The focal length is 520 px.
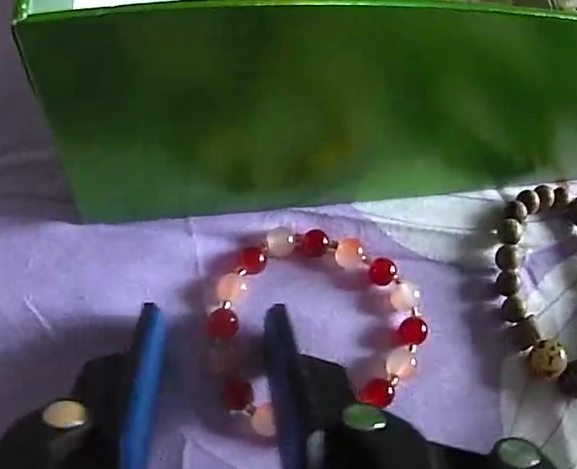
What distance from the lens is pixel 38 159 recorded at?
0.146 m

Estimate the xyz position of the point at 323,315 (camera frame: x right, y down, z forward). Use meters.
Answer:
(0.010, 0.021, 0.137)

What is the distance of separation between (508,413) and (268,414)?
0.068m

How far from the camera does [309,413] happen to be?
8.4cm

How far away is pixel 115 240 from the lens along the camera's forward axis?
137 mm

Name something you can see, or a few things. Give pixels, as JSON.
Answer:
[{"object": "red bracelet", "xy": [315, 319]}]

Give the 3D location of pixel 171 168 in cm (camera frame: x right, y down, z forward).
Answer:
(-2.8, -1.6, 12.1)

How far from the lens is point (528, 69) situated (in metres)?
0.112

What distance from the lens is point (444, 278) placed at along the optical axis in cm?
14.7

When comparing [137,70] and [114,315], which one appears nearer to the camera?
[137,70]

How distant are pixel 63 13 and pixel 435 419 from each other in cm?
12.8

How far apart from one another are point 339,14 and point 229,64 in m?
0.023

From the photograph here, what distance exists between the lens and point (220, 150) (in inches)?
4.68

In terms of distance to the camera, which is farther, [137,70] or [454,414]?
[454,414]

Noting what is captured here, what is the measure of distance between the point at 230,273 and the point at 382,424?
0.067 metres

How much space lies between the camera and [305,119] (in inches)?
4.50

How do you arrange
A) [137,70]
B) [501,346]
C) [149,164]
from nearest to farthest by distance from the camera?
[137,70]
[149,164]
[501,346]

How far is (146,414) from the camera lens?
85 millimetres
